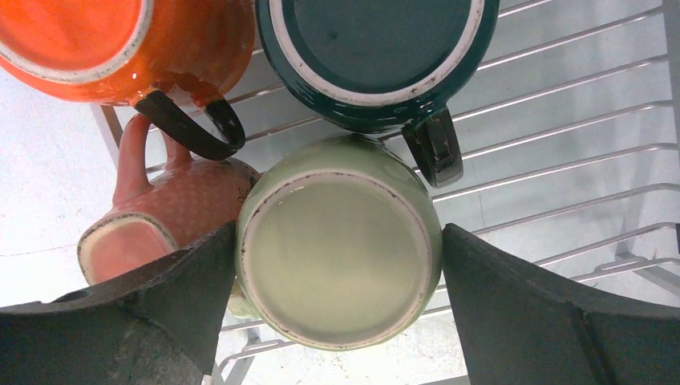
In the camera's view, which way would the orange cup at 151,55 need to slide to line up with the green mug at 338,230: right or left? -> right
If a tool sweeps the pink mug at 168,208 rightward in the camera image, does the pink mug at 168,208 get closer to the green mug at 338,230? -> yes
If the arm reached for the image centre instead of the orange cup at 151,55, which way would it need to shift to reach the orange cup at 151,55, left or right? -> left
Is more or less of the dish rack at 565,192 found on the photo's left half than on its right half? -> less
